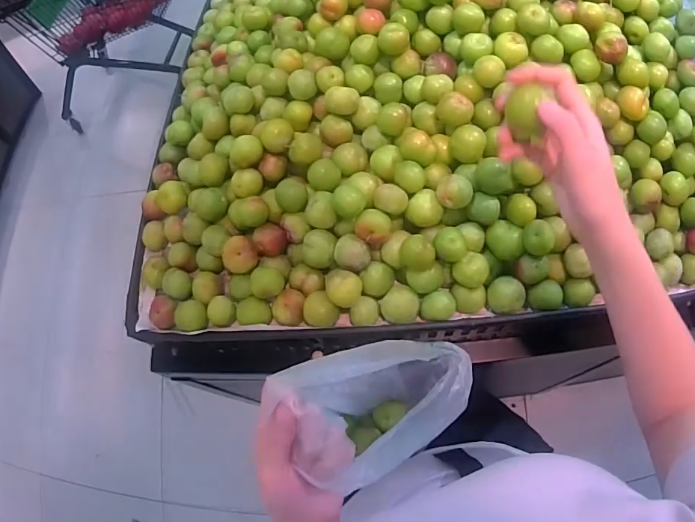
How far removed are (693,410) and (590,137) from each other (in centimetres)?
22.8

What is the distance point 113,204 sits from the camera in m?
1.633

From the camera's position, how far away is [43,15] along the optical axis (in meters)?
1.304

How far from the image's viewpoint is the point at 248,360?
607mm

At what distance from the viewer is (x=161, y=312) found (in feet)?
1.696

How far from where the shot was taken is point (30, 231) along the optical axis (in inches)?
65.74

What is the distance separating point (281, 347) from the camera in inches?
23.80

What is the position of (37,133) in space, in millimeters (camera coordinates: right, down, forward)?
(-1565, -597, 1851)

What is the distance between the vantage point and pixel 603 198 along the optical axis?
275mm

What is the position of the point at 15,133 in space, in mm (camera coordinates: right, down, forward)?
(-1652, -583, 1762)

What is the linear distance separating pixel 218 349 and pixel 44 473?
1394mm

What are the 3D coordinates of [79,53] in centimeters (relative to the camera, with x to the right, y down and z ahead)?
(-112.6, -81.7, 151.8)

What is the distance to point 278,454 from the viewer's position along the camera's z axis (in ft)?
0.980

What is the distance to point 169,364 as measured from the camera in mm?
604

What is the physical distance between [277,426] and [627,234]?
0.279 m
